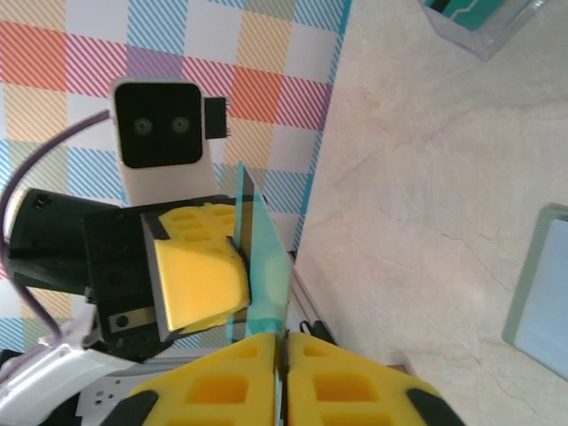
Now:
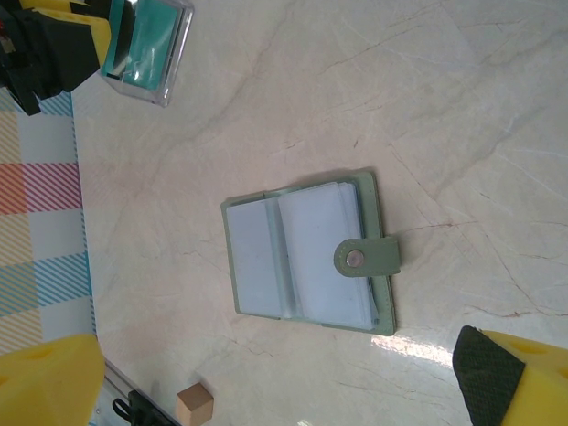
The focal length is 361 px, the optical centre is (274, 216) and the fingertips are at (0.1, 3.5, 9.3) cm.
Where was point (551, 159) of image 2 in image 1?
out of view
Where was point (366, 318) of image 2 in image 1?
out of view
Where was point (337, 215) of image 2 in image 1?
out of view
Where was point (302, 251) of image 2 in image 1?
out of view
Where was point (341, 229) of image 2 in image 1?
out of view
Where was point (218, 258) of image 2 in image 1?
[497, 264]
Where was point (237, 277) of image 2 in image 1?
[529, 305]
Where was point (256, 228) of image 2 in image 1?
out of view
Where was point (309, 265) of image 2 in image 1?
out of view
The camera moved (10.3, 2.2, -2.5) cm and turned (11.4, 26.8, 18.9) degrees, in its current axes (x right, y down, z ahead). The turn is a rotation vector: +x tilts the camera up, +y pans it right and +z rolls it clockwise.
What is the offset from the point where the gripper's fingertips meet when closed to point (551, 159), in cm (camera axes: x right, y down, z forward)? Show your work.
In image 1: out of view, so can't triangulate
Depth ≈ 16.1 cm
Right of the camera ≈ 12.5 cm
Down from the camera ≈ -2.6 cm
Offset = (right, down, depth) - fingertips = (12.5, -2.6, 16.1) - (0.1, 3.5, 9.3) = (12.4, -6.1, 6.8) cm
Would closing now pinch that exact spot? no
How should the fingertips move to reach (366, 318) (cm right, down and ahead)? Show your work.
In image 1: out of view, so can't triangulate
Depth ≈ 23.0 cm
Right of the camera = (x - centre x) * depth / focal length = (366 - 274) * 23.0 / 361 = 5.9 cm
Down from the camera = (y - centre y) * depth / focal length = (318 - 216) * 23.0 / 361 = 6.5 cm
Offset = (right, down, depth) - fingertips = (5.9, 6.5, 23.0) - (0.1, 3.5, 9.3) = (5.8, 3.0, 13.7) cm
Would closing now pinch that exact spot? no
